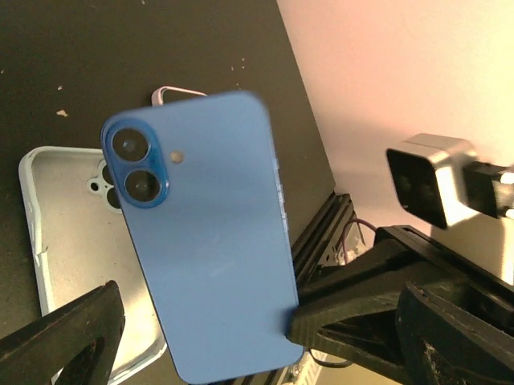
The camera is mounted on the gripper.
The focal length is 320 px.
What move in the gripper's own frame would carry the fingertips to the blue phone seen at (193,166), in centimeters?
3 left, 3 up, 5 forward
